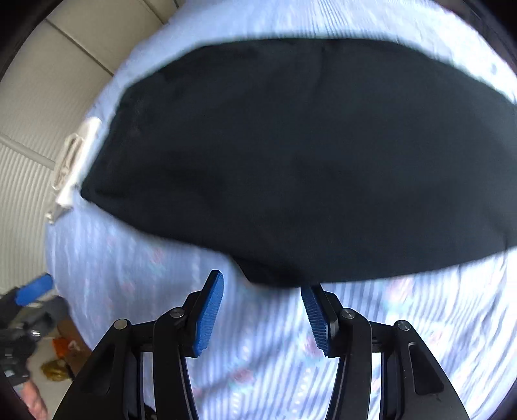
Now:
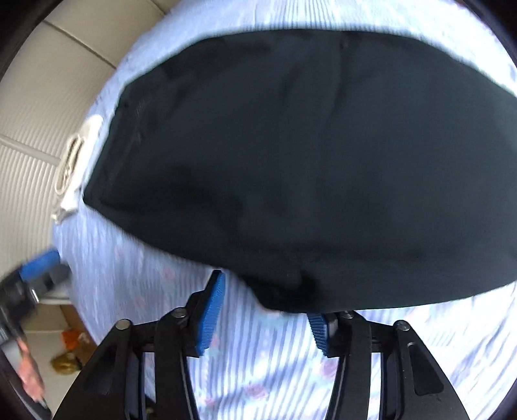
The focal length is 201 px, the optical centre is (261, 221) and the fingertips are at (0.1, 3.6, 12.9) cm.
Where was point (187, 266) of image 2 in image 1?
[176, 247]
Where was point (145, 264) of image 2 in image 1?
[137, 250]
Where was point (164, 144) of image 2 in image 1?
[160, 139]
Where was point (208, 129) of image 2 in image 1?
[199, 127]
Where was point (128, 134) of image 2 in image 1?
[126, 131]
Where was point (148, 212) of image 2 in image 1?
[141, 200]
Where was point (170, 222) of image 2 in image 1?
[161, 207]
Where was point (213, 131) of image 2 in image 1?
[203, 128]
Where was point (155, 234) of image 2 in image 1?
[147, 220]
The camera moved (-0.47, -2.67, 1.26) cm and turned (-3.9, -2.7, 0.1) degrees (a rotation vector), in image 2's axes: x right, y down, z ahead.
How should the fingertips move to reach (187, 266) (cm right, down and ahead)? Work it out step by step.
Match in image 1: (176, 247)
Lens distortion: small
Without the rotation = (176, 247) rotated by (3.9, 2.7, -0.1) degrees = (187, 233)
Disparity in y = 233 - 266 = -33 px
Pixels from centre = 233 - 221 = 12 px
Depth = (focal length · move down - pixels from centre · move ahead) / disparity = (201 · (-2.67) - 12 · 1.26) / (-33) = (-536.67 - 15.12) / (-33) = -551.79 / (-33) = 16.7 cm
Right of the camera ≈ -6.6 cm
Down from the camera ≈ 4.0 cm
Offset = (right, down, depth) - fingertips = (-6.6, 4.0, 16.7) - (0.1, 3.6, 12.9) = (-6.7, 0.4, 3.8) cm
If I closed now, would that point be between the fingertips? no
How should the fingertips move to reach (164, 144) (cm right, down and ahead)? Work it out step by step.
Match in image 1: (160, 139)
Lens distortion: too large to triangulate
Estimated depth ≈ 17.2 cm
Right of the camera ≈ -9.6 cm
Down from the camera ≈ -7.7 cm
Offset = (right, down, depth) - fingertips = (-9.6, -7.7, 17.2) - (0.1, 3.6, 12.9) = (-9.7, -11.3, 4.3) cm
If I closed now, would that point be between the fingertips? no
